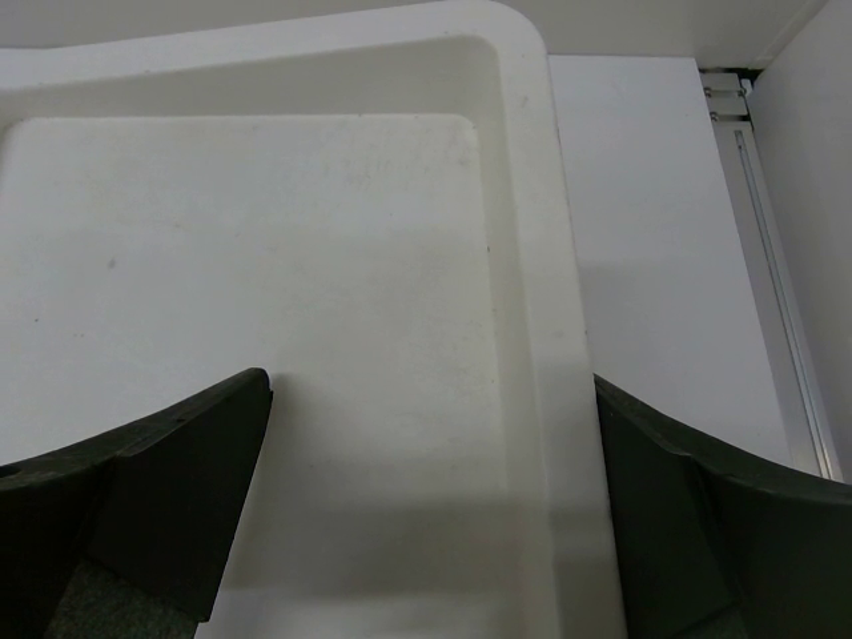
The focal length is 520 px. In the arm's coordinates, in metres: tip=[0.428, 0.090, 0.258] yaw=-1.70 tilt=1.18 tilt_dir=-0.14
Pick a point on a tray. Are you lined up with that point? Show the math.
Tray: pixel (533, 200)
Where the gripper would land if lowered straight down: (417, 384)
Offset right in the image: about 0.030 m
Offset up in the image: about 0.042 m
Image right, in the arm's axes = (cos(yaw), sin(yaw)) = (cos(-1.70), sin(-1.70)) = (-0.129, -0.992)
Image up, in the arm's axes = (-sin(yaw), cos(yaw)) = (0.992, -0.129)
Move = offset right * image right + offset up * image up = 0.030 * (-0.129, -0.992) + 0.042 * (0.992, -0.129) = (0.038, -0.035) m
Target = tip + move = (0.428, 0.090) + (0.038, -0.035) = (0.466, 0.055) m
Distance to move = sqrt(0.038^2 + (-0.035)^2) = 0.052 m
Lined up (within 0.02 m)? 0.052 >= 0.02, so no
